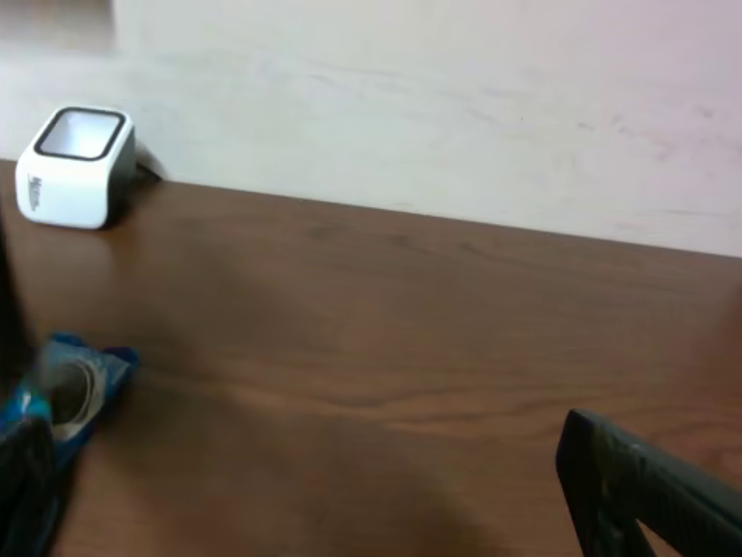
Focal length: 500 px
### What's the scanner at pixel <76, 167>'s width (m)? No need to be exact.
My estimate is 0.11 metres.

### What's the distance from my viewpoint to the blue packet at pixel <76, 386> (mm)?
About 269 millimetres from the camera.

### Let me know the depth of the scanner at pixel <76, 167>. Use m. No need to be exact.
I'd estimate 0.45 metres.

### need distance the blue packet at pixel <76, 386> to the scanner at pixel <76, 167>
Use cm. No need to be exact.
I'd say 25 centimetres.

